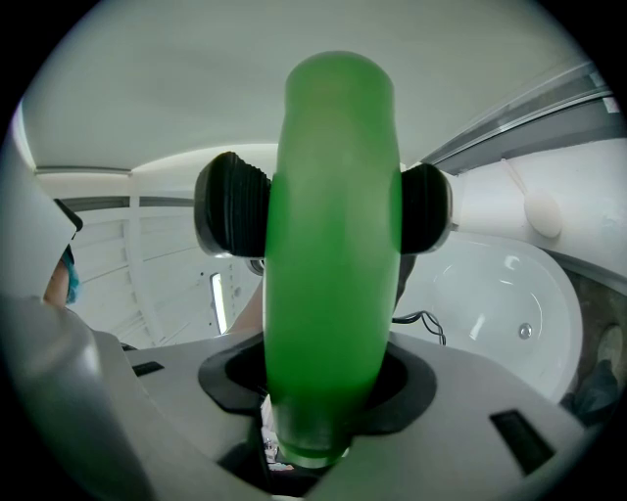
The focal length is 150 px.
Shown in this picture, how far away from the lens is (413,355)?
0.057m

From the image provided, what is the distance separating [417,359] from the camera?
0.054 m

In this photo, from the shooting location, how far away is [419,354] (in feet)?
0.188
